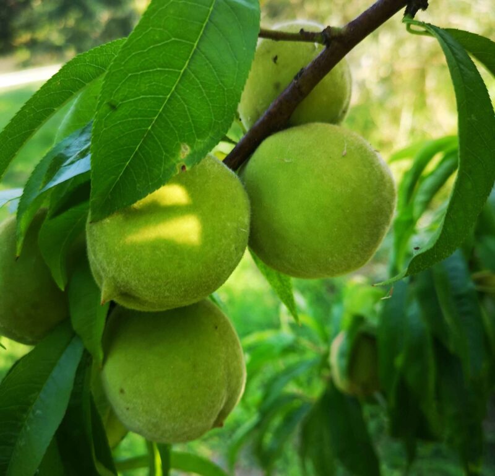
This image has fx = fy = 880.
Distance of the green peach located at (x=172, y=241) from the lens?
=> The depth is 0.280m.
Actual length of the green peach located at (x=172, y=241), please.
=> I'd say 0.056m.
